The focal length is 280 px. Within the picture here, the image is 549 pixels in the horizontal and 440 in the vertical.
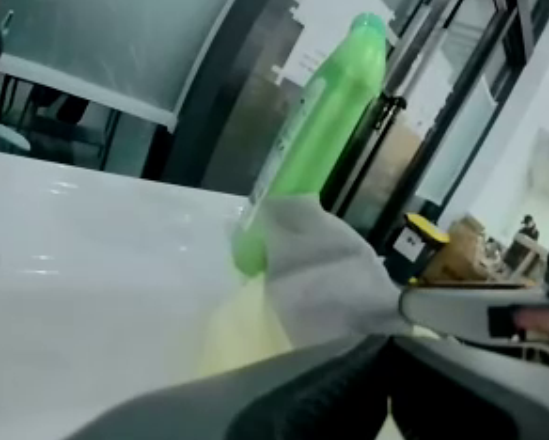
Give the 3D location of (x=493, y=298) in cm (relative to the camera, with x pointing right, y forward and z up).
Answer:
(13.4, 14.2, -5.4)

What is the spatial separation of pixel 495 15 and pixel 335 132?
2490mm

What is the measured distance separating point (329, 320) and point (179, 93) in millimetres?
1003

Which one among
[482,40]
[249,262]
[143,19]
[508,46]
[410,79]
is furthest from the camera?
[508,46]

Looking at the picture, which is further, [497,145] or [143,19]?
[497,145]

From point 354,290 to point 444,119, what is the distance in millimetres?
2174

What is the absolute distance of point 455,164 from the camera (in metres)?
2.382

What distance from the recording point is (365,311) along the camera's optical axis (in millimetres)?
211

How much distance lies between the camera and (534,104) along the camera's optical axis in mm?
2008

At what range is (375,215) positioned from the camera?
2095 millimetres

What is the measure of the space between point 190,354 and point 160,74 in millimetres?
983

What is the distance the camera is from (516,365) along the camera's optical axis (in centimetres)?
5.6

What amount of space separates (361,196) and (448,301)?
1758 mm

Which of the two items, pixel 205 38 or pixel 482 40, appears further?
pixel 482 40

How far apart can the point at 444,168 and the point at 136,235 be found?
268.5 cm

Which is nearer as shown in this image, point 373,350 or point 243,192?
point 373,350

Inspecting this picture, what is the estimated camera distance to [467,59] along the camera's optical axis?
1.573 meters

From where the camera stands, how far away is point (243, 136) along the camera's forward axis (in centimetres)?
116.0

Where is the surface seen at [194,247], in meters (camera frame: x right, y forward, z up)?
(-0.066, 0.247, -0.022)

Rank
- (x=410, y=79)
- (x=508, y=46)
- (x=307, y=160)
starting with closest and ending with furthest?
(x=307, y=160) → (x=410, y=79) → (x=508, y=46)

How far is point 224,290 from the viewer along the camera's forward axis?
228mm

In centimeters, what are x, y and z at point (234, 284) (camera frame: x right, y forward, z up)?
(-3.3, 23.6, -5.1)

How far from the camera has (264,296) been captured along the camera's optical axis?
8.99 inches
